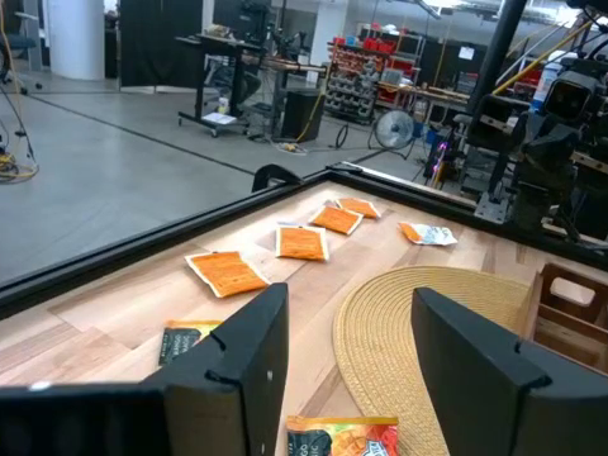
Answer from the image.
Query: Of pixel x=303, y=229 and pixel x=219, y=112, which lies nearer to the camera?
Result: pixel x=303, y=229
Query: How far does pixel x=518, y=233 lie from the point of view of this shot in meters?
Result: 0.52 m
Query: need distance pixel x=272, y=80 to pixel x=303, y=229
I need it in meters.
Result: 3.34 m
